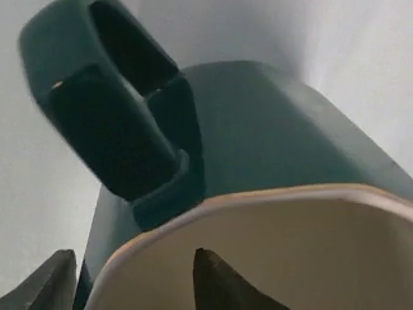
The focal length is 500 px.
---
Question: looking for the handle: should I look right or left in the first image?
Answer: left

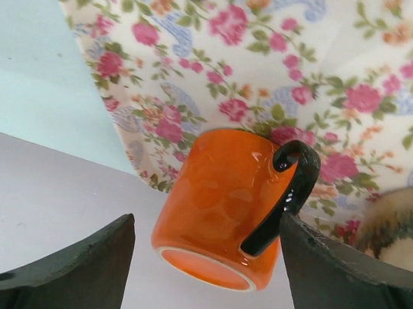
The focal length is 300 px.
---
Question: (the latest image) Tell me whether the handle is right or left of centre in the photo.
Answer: right

